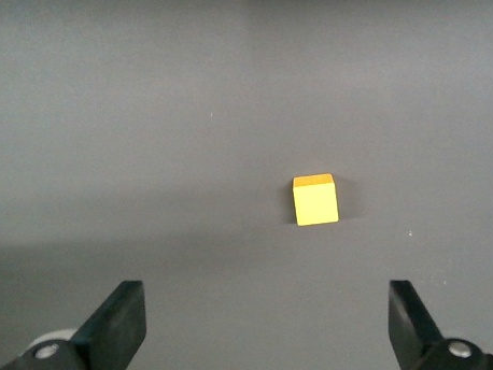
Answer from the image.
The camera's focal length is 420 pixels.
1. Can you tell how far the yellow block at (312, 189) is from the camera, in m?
Roughly 0.501 m from the viewpoint.
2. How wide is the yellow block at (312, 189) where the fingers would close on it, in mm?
My estimate is 51 mm.
